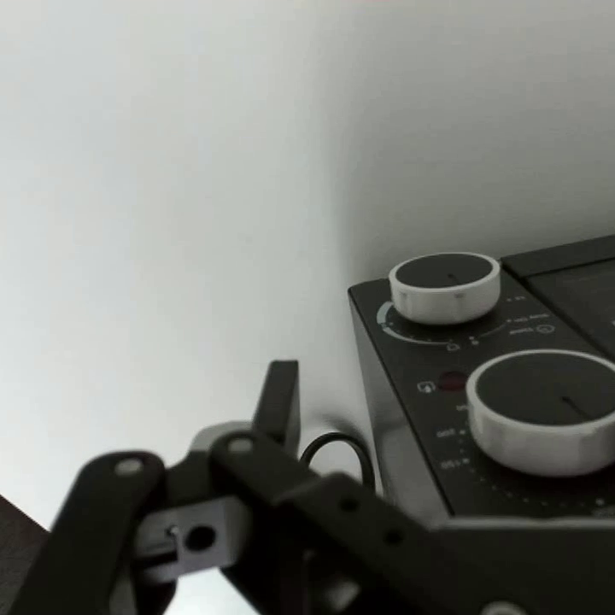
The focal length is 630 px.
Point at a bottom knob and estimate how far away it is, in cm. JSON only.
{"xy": [445, 300], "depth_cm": 22.3}
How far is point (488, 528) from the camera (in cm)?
9.6
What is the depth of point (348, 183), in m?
0.297
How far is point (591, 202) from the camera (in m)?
0.319
